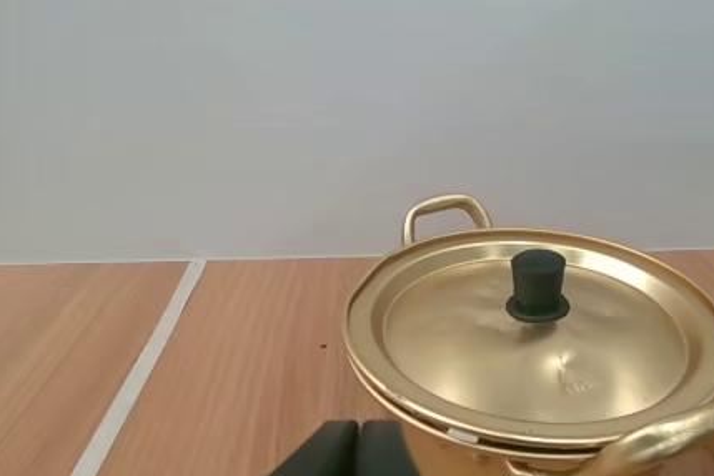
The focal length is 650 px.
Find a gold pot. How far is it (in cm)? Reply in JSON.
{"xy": [550, 363], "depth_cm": 26.0}
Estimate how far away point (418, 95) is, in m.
0.439
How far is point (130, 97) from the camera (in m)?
0.433
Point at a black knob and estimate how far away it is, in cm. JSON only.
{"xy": [536, 302], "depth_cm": 27.9}
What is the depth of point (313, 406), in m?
0.351
